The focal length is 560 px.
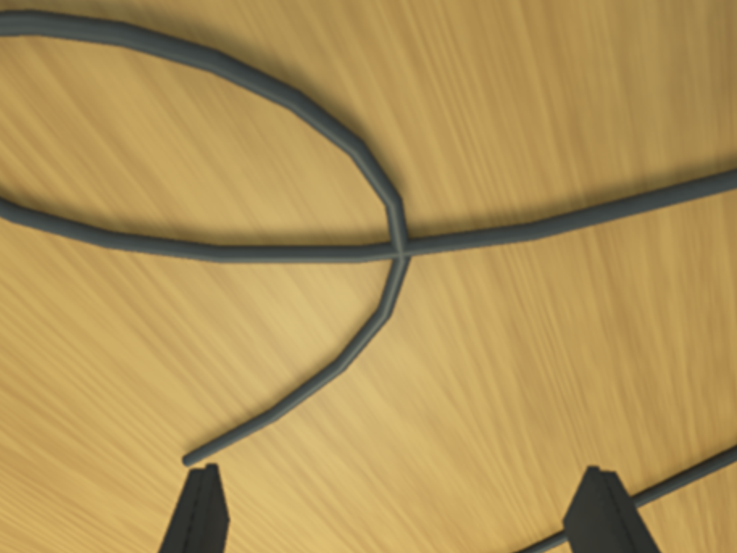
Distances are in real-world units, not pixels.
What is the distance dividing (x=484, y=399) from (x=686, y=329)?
5.3 centimetres

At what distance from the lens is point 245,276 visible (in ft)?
0.429

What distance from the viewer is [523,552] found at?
0.208 meters

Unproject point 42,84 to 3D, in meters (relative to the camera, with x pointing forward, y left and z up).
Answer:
(0.104, 0.060, 0.035)

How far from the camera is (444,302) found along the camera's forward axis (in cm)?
13.5

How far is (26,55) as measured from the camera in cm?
10.0

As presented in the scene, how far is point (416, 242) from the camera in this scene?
0.121 m

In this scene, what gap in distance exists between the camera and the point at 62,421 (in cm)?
16.5

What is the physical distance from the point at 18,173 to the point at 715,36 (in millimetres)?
133

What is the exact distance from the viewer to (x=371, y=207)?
0.392ft

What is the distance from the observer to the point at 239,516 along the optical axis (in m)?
0.199

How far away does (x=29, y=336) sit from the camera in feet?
0.470

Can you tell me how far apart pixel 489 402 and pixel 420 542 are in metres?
0.084

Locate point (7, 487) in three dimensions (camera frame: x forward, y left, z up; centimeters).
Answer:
(18.8, 12.5, -7.3)

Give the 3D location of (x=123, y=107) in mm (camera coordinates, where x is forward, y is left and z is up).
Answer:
(106, 46, 32)
